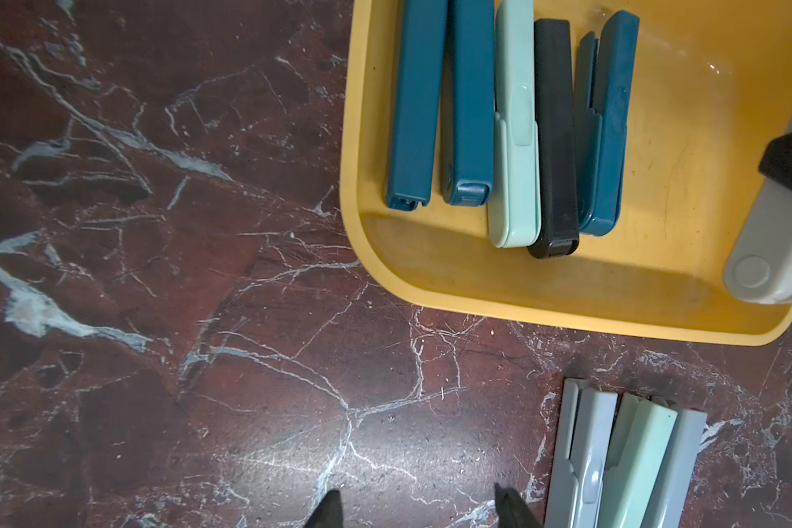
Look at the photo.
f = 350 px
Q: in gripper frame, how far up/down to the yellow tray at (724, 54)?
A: 5.3 in up
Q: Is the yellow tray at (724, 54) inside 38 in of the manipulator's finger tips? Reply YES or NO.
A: YES
